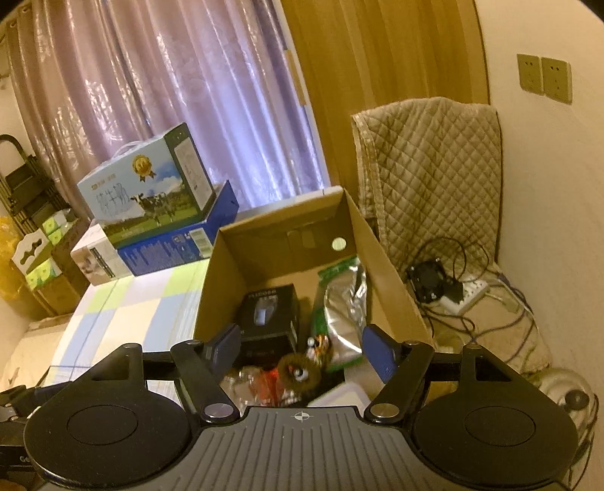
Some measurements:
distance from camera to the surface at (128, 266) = 63.1 cm
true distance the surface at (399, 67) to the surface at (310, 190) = 106.9 cm
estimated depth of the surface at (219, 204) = 64.9 cm
